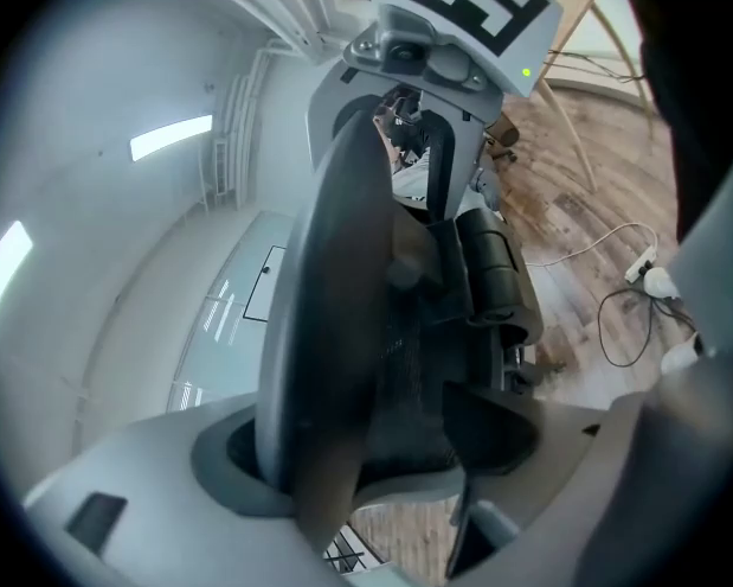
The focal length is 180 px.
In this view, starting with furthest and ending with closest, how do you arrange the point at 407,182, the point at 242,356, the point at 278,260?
1. the point at 278,260
2. the point at 242,356
3. the point at 407,182

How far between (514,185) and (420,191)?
748 millimetres

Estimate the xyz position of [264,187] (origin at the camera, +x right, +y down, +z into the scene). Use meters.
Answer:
(-1.925, -2.002, 2.838)

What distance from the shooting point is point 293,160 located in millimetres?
2533

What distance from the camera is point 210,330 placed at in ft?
5.30

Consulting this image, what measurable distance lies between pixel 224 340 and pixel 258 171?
9.609 ft

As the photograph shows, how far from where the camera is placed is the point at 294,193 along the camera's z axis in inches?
117.18

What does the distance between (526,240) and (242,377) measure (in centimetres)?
263.5

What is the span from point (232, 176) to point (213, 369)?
2.90 metres

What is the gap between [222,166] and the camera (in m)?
2.02

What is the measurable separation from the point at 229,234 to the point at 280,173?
4.550 feet

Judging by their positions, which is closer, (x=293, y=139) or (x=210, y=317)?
(x=210, y=317)

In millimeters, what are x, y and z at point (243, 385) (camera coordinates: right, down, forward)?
(-1258, 938, 1486)

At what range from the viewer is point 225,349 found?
159.9cm

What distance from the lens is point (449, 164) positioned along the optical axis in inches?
3.52

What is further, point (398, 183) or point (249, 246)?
point (249, 246)

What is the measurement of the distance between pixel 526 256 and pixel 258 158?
12.777 ft

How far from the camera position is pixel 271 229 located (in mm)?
2874

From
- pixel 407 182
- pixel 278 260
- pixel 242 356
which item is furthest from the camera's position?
pixel 278 260

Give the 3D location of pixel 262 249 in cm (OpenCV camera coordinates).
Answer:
(-164.3, -69.7, 255.2)

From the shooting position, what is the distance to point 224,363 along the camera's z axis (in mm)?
1515

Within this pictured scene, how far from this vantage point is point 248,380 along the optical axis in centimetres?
154.0
